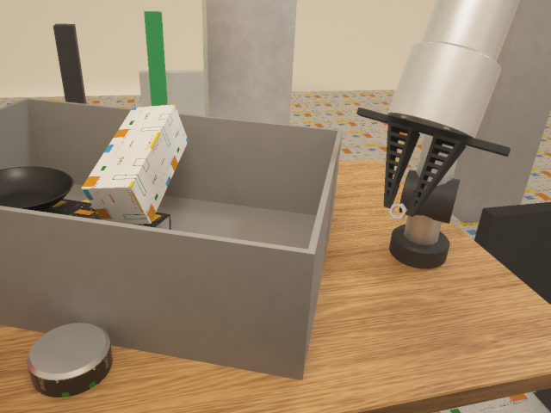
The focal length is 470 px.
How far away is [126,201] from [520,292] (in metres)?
0.585

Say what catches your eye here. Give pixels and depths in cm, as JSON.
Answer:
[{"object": "box", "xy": [137, 165], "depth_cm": 65.8}, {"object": "can", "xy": [70, 360], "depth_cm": 49.8}]

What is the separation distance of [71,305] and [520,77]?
7.953 feet

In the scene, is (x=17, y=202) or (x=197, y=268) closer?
(x=197, y=268)

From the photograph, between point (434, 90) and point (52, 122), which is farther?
point (52, 122)

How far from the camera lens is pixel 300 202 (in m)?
0.873

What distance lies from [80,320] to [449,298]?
1.633ft

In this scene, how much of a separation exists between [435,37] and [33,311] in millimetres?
529

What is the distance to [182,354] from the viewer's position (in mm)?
550

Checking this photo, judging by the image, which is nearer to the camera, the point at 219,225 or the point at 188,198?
the point at 219,225

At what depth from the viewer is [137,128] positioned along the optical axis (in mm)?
729

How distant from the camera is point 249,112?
2117 mm

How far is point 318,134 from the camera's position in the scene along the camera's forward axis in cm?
80.8

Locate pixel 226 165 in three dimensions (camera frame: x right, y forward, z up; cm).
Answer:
(-9.0, 86.8, 7.6)

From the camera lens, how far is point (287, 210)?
0.885 meters

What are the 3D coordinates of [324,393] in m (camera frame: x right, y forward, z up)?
(0.053, 0.517, -0.206)

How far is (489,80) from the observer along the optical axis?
34.9cm

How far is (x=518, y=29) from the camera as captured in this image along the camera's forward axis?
2212 millimetres
